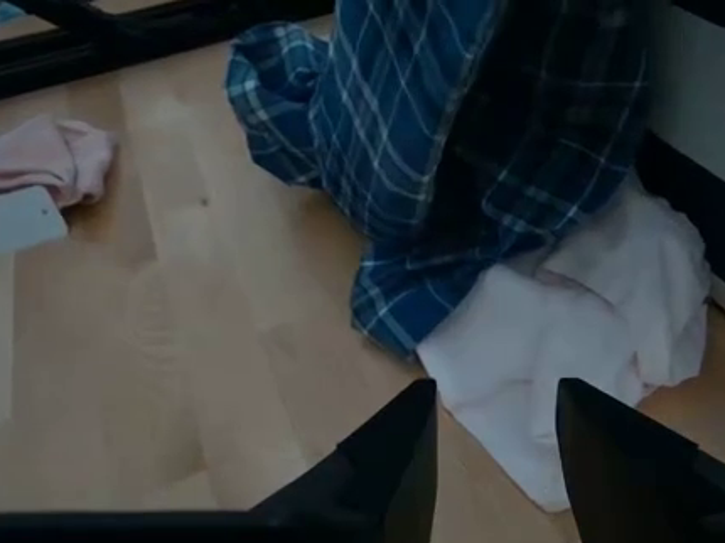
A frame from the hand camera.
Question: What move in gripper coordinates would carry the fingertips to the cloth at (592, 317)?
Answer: right 5.4 centimetres, down 3.4 centimetres, forward 13.0 centimetres

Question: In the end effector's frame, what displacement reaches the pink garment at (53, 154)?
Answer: left 28.9 centimetres, up 2.2 centimetres, forward 30.0 centimetres

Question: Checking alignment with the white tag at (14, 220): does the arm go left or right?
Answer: left

